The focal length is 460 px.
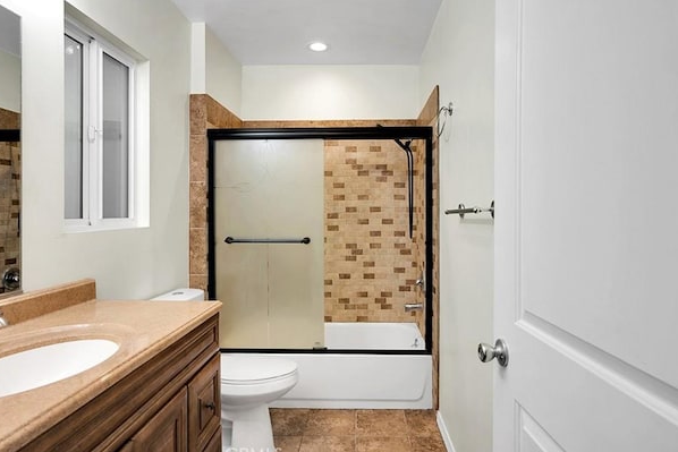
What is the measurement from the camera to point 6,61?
4.67ft

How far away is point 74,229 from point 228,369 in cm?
106

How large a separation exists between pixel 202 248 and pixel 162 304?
1.29 metres

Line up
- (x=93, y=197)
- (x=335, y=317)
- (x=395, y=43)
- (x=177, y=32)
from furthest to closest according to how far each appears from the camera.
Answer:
(x=335, y=317)
(x=395, y=43)
(x=177, y=32)
(x=93, y=197)

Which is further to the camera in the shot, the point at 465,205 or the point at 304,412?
the point at 304,412

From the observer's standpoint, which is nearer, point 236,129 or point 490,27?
point 490,27

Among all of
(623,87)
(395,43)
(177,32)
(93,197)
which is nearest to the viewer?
(623,87)

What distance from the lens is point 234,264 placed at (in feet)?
10.1

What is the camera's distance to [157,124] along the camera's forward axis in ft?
8.05

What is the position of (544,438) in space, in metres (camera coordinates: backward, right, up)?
(-0.83, 0.37, -0.38)

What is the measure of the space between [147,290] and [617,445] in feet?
7.19

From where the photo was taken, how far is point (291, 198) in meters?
3.05

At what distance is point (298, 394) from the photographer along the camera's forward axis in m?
2.97

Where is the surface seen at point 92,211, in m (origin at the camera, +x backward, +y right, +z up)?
(-1.99, -1.08, 0.06)

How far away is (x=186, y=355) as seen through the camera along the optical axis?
4.59 ft

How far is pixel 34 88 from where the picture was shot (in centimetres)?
153

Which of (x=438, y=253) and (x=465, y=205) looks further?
(x=438, y=253)

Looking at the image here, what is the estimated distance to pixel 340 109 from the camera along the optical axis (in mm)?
3859

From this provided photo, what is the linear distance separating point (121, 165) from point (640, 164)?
2.24m

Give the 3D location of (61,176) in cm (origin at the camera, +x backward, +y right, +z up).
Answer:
(-166, -102, 18)

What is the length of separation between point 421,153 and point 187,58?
68.7 inches

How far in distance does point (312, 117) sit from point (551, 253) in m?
3.29

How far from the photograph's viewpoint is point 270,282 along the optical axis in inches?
121
